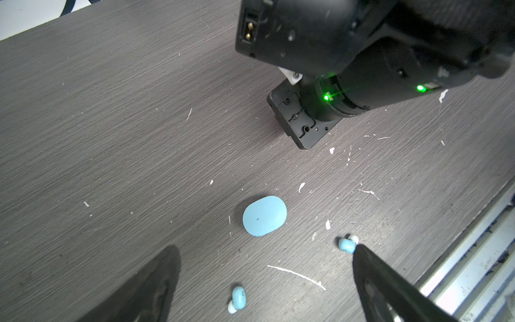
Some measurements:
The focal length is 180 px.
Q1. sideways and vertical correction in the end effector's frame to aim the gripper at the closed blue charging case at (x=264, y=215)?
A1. right 3mm and down 80mm

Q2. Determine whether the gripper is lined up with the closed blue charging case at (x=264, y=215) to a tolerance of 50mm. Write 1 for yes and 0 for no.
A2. 0

